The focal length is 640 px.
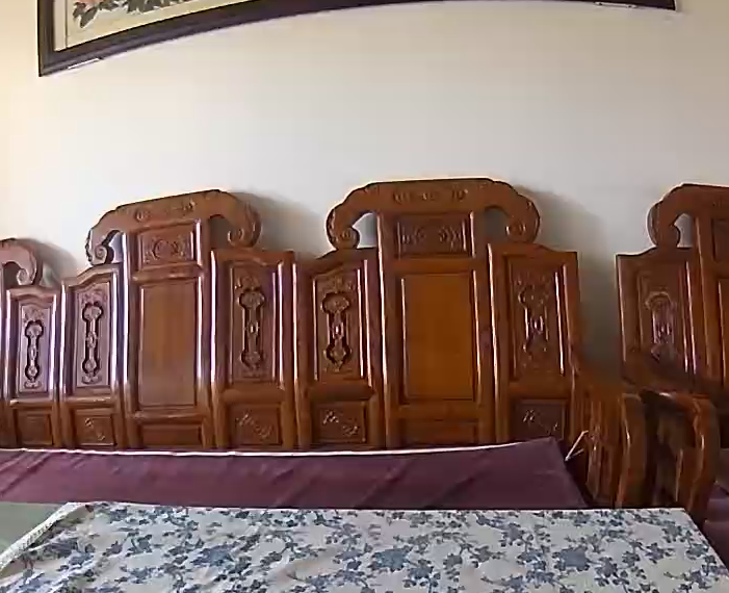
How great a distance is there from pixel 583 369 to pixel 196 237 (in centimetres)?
103.9

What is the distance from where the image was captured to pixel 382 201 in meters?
1.61

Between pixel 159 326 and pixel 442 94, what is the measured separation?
970 mm

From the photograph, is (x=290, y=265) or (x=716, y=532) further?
(x=290, y=265)

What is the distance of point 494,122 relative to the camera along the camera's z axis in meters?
1.59

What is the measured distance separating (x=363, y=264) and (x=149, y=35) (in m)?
0.93

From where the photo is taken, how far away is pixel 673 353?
145.7 centimetres

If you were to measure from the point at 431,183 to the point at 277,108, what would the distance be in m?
0.46

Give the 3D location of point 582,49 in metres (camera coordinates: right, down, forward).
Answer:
(0.567, -0.677, 1.542)

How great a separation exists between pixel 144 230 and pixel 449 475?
106.0 centimetres

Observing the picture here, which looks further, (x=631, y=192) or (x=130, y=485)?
(x=631, y=192)

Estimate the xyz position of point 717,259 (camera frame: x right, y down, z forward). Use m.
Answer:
(0.890, -0.140, 1.463)

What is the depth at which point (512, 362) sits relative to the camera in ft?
4.98

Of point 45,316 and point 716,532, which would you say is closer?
point 716,532

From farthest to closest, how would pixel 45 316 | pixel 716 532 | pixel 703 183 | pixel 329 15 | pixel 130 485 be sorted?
1. pixel 45 316
2. pixel 329 15
3. pixel 703 183
4. pixel 130 485
5. pixel 716 532

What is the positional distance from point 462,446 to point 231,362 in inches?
24.66

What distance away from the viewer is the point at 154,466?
1.46m

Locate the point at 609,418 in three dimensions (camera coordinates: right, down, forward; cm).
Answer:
(44.4, 20.1, 108.1)

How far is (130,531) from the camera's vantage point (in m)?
0.85

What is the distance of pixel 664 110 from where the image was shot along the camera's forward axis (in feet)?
4.97

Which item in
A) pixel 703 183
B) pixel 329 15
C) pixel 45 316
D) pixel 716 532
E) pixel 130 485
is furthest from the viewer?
pixel 45 316

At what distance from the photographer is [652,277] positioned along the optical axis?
149.6 centimetres

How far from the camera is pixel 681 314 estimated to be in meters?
1.47
